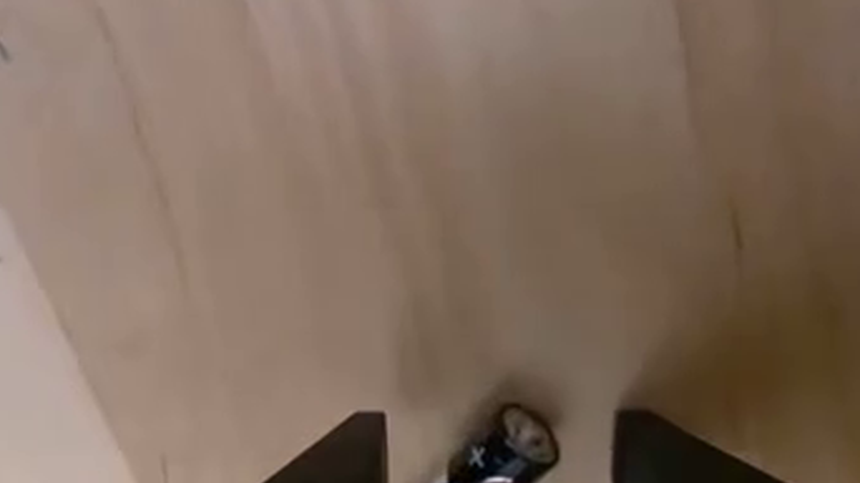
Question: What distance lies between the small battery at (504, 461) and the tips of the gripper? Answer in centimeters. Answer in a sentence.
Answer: Measured from the fingertips, the small battery at (504, 461) is 0.6 centimeters away.

